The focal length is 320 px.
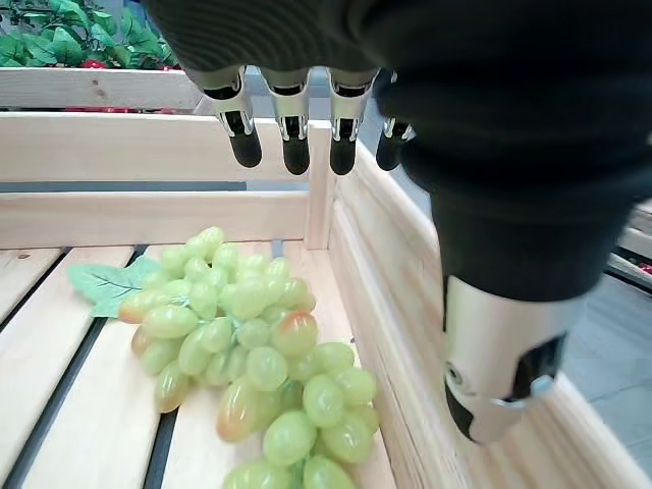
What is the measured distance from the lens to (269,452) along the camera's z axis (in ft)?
0.476

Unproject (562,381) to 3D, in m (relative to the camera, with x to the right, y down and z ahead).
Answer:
(0.060, 0.031, 0.084)

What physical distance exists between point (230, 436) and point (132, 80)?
62.1cm

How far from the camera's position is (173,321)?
19.1 centimetres

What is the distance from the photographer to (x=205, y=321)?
20.1 cm

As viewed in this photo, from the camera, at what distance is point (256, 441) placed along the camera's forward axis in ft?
0.589

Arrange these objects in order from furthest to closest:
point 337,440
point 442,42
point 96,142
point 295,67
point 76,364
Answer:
1. point 96,142
2. point 76,364
3. point 337,440
4. point 295,67
5. point 442,42

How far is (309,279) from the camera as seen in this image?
29.9 centimetres

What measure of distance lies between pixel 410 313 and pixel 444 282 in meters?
0.092

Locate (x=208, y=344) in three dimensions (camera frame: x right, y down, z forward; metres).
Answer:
(-0.072, 0.048, 0.185)

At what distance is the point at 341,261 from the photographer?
0.275m

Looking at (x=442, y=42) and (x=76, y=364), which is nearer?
(x=442, y=42)

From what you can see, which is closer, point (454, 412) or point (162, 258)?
point (454, 412)

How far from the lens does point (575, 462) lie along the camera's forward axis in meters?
0.076

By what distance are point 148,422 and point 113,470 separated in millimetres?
27

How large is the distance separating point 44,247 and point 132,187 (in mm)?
104

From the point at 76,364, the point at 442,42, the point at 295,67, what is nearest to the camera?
the point at 442,42

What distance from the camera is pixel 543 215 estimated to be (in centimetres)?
4.9

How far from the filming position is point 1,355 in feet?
0.699

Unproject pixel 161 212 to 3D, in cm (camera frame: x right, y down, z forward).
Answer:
(-16.6, -4.9, 31.0)

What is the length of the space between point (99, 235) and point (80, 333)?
11.7 centimetres

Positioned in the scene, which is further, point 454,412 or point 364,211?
point 364,211

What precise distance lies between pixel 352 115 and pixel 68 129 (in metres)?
0.258
